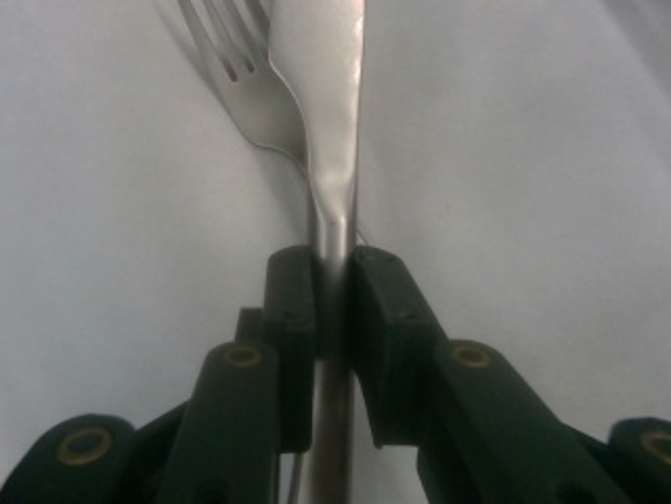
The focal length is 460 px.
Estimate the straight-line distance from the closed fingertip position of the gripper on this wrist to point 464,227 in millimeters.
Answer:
48

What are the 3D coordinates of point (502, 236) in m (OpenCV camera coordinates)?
(0.048, -0.005, 0.137)

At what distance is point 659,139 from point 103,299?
0.170 meters

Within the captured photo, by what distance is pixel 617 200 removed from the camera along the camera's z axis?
140 mm

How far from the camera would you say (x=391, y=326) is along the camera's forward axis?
7.0 cm

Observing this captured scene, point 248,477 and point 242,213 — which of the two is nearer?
point 248,477

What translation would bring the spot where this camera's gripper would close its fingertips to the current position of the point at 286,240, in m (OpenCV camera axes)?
(-0.012, -0.010, 0.022)

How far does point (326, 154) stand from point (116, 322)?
81mm

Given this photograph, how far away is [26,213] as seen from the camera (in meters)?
0.132

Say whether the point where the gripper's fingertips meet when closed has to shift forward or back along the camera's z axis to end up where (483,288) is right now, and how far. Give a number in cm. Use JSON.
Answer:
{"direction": "forward", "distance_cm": 2.2}

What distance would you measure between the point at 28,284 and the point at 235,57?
0.094 m

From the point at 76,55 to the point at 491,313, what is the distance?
151 millimetres

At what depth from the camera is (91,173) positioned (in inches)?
5.28

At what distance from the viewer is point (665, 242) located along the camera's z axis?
13.9cm

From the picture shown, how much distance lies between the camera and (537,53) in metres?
0.144

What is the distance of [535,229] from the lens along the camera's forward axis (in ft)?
0.451

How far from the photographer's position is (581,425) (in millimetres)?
131

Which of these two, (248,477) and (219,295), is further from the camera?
(219,295)

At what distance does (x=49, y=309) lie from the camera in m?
0.128

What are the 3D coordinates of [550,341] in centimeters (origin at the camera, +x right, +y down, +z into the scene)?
(6.0, 2.5, 13.4)

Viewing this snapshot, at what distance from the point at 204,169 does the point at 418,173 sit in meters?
0.064

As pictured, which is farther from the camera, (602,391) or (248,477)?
(602,391)

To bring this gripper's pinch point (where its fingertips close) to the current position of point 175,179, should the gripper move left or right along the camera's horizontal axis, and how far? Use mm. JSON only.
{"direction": "left", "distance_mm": 47}

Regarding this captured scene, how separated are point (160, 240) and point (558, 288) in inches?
4.58

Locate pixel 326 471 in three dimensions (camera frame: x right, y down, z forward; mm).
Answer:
(-2, 43, 89)
